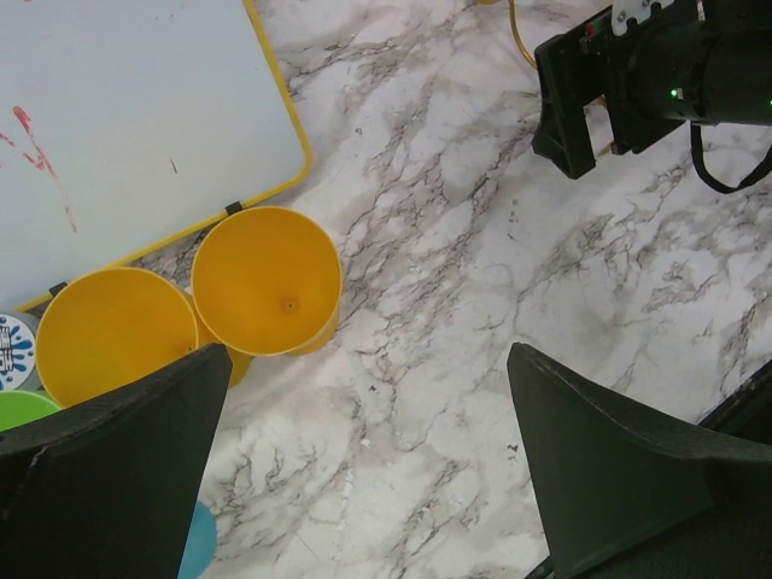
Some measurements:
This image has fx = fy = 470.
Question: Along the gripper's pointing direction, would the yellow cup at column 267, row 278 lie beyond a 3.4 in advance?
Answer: Yes.

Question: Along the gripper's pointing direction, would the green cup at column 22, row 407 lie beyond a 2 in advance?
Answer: No.

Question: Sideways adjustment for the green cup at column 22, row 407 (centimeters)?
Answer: Left by 18.6 cm.

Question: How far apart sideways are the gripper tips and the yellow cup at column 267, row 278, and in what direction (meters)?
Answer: Left by 0.081 m.

